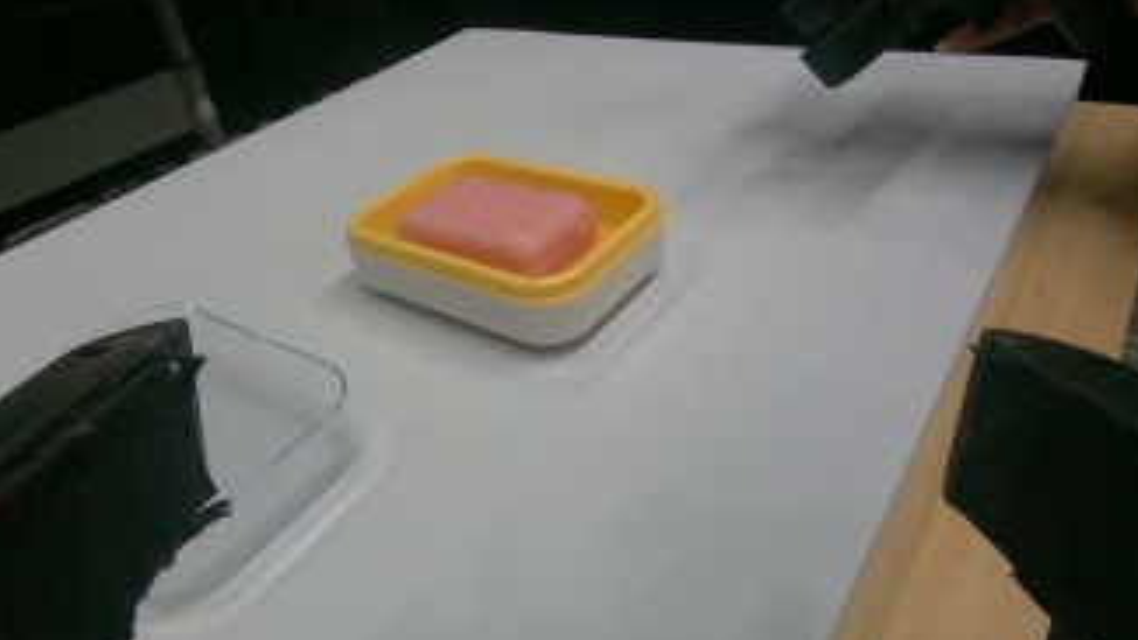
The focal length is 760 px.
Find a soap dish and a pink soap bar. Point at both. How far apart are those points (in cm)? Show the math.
Soap dish: at (537, 309), depth ≈ 29.4 cm
Pink soap bar: at (516, 229), depth ≈ 31.4 cm
Difference in the image plane ≈ 3.5 cm
Depth difference = 31.4 − 29.4 = 2.0 cm
Distance = √(difference in the image plane² + depth difference²) = √(3.5² + 2.0²) = 4.0 cm
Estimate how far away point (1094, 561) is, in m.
0.07
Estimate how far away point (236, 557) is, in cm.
24.6
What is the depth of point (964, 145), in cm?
40.9
